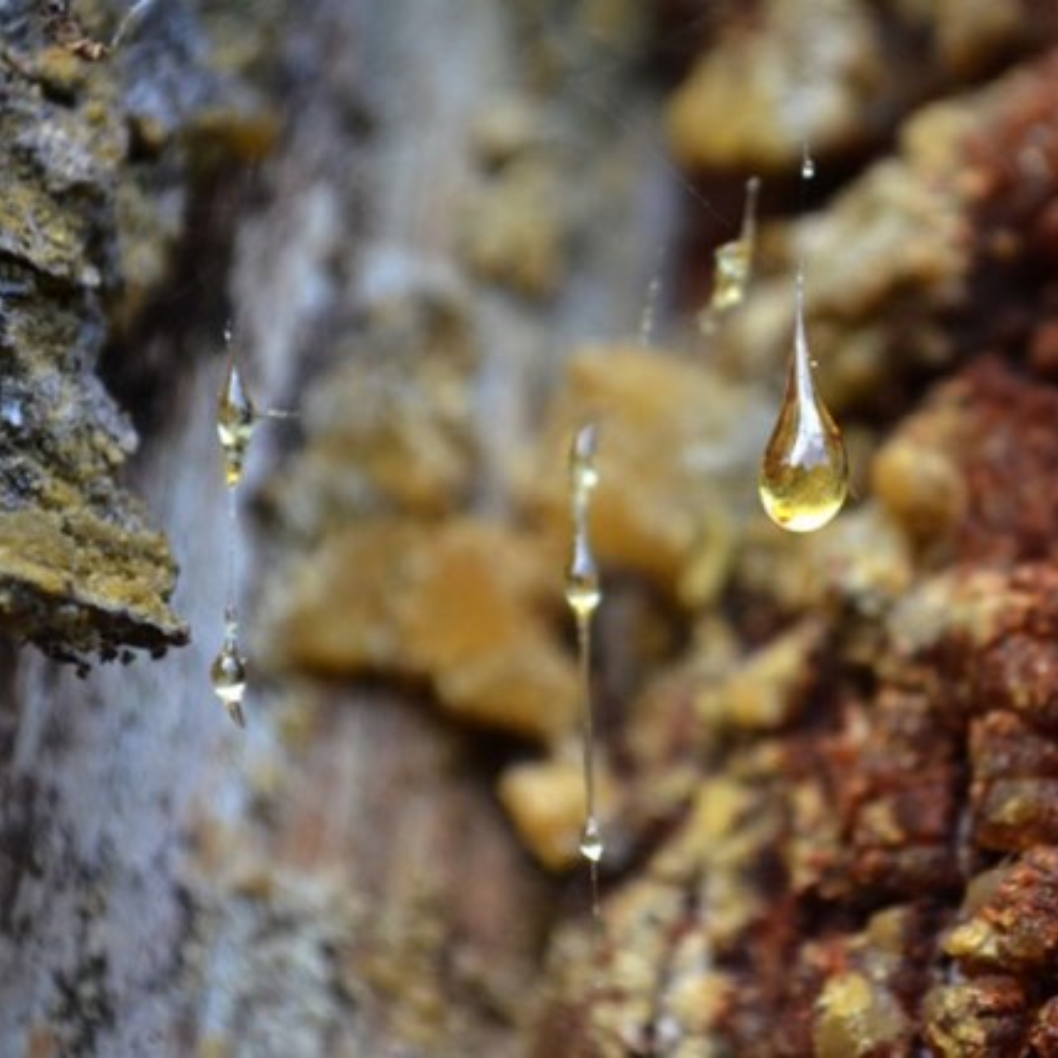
Taking depth into account, the amber resin droplet at [804, 451] and the resin trail at [584, 646] are 2.7 centimeters apart.
A straight line from point [305, 446] to point [542, 656] would be 2.4 centimeters long.
The amber resin droplet at [804, 451] sits 15.4 centimeters from the camera.
From the lens, the resin trail at [584, 646] is about 17.4 centimeters away.
From where the picture was taken, point [490, 342] is about 19.9 centimeters away.
